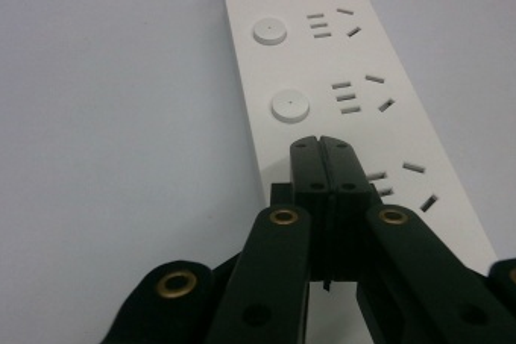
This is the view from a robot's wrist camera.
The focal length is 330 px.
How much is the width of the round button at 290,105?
A gripper closing on the round button at 290,105 needs an opening of about 0.6 inches.
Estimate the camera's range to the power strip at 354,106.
Along the camera's viewing axis, the power strip at 354,106 is 5.1 inches out.
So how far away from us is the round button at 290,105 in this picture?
The camera is separated from the round button at 290,105 by 5.0 inches.
